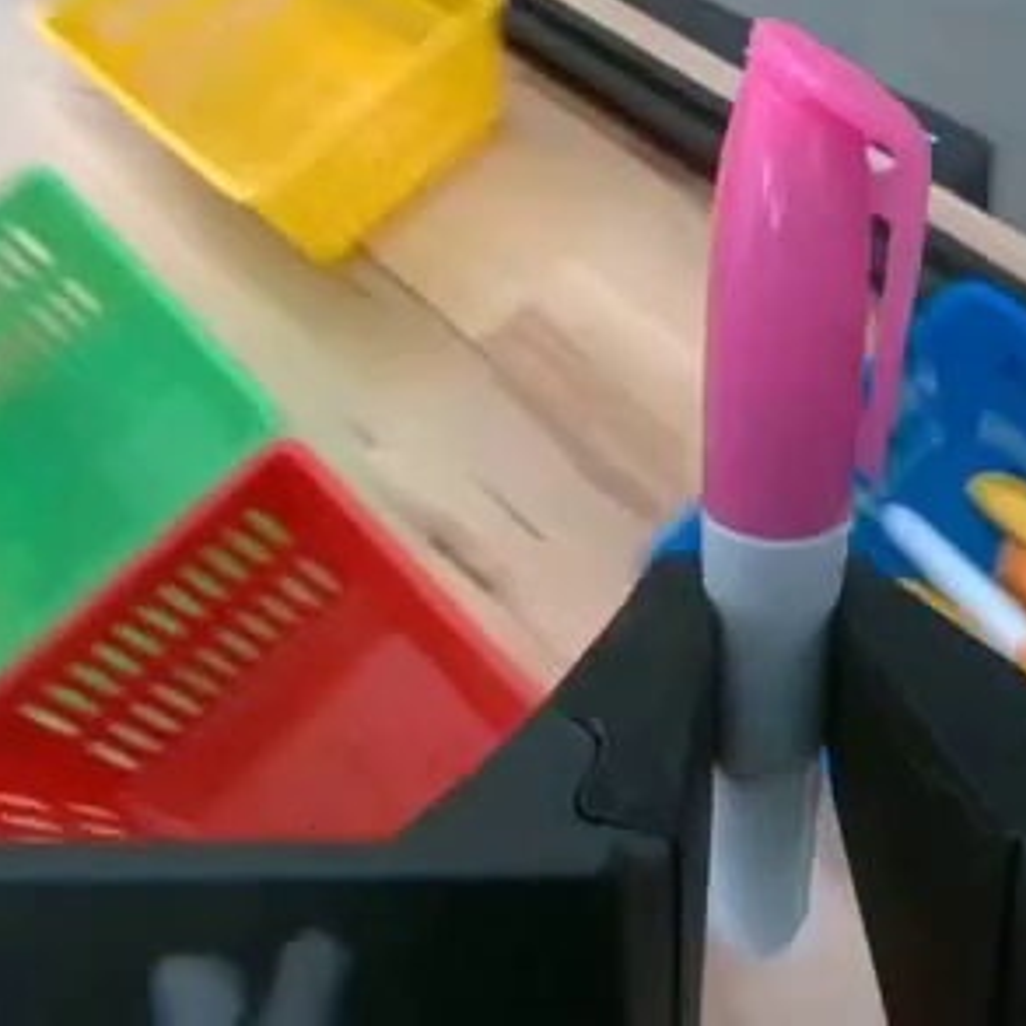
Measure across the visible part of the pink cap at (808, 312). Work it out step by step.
Real size ≈ 3.4 cm
Edge pixels: (784, 536), (837, 56)
Size in the image = √((837 - 784)² + (536 - 56)²) = 483 px
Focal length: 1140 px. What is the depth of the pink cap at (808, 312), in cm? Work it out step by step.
Depth = focal length · real size / size in the image = 1140 · 3.4 / 483 = 8.0 cm
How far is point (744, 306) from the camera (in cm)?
7.9
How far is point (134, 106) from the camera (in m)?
0.368
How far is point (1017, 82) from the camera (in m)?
1.515
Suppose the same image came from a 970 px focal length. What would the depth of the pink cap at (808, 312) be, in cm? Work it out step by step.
Depth = focal length · real size / size in the image = 970 · 3.4 / 483 = 6.8 cm
